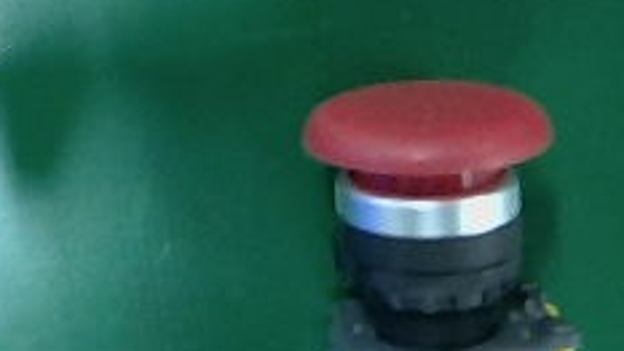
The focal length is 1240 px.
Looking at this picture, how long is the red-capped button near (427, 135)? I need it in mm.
around 43 mm

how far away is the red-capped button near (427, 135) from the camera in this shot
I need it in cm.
around 21.0 cm

